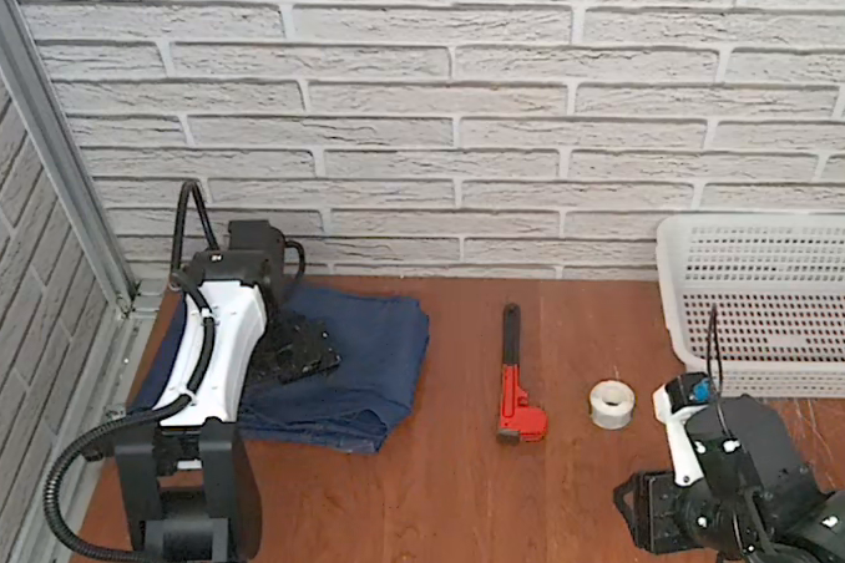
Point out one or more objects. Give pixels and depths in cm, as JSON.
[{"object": "white tape roll", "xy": [613, 405], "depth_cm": 109.9}, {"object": "red black pipe wrench", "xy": [520, 420], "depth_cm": 108.9}]
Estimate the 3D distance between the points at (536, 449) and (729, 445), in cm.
47.1
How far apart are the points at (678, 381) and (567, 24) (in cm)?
46.1
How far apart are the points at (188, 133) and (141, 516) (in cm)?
57.0
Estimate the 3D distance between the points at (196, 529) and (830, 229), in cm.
89.3
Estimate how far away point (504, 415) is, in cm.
108.7
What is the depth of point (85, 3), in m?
0.970
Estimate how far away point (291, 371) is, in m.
1.017
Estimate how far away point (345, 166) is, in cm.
113.4
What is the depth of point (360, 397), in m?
1.066
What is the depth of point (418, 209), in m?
1.188
